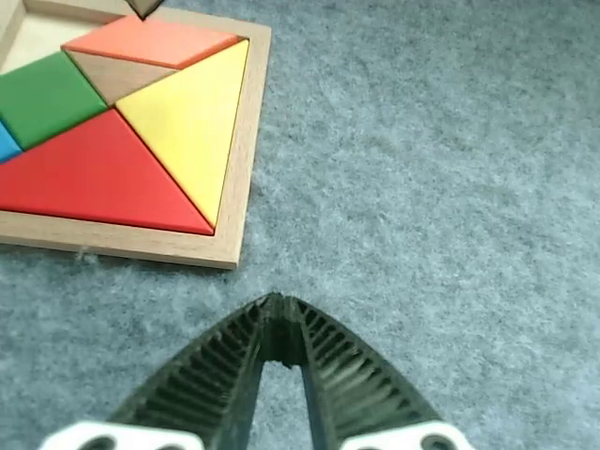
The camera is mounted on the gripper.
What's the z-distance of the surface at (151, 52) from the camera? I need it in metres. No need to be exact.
0.19m
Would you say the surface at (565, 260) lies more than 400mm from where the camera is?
no
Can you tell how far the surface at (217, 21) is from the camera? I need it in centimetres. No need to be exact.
20cm
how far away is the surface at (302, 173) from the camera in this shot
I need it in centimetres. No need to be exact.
19cm
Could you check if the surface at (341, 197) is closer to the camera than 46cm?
yes
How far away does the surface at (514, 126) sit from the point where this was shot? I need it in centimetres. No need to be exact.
22cm
